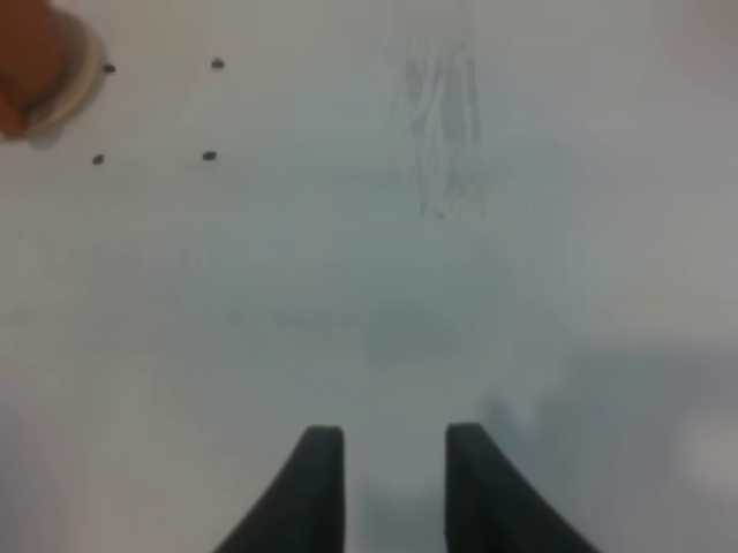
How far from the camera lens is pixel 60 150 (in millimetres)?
418

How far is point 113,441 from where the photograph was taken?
13.73 inches

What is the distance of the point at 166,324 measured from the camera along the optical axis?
37.6 cm

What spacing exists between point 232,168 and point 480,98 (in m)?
0.162

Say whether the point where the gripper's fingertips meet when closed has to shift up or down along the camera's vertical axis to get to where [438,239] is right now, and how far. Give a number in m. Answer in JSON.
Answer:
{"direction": "up", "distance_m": 0.053}

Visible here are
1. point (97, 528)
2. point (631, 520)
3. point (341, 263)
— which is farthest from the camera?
point (341, 263)

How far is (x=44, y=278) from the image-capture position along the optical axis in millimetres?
385

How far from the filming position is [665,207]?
41.2cm

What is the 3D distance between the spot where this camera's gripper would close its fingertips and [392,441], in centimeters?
23.6

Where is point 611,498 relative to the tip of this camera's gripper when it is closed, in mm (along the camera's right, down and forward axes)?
(28, -2, -29)

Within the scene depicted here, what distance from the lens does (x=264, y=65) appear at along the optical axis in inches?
17.89

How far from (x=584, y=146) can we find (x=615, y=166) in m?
0.022

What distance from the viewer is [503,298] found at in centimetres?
38.5

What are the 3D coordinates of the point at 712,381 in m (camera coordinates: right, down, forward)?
(0.176, 0.053, 0.367)

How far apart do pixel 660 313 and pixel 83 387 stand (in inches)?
12.01

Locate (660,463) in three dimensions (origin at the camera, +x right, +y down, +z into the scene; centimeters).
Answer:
(14.1, 9.1, 34.8)

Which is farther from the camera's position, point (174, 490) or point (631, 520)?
point (174, 490)

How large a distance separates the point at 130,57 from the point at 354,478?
30.0cm

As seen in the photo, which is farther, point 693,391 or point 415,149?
point 415,149

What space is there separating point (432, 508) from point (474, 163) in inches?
7.99

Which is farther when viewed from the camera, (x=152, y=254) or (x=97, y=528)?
(x=152, y=254)

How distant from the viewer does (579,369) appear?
368 millimetres

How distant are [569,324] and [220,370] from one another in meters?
0.186

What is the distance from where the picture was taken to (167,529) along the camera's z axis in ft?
0.278

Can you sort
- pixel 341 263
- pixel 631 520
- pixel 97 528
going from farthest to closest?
pixel 341 263 → pixel 97 528 → pixel 631 520

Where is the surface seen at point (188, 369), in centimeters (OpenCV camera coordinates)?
(-9.5, 4.7, 36.5)

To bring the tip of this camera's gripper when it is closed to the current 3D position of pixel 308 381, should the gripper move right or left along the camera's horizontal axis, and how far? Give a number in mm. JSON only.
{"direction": "left", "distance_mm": 35}
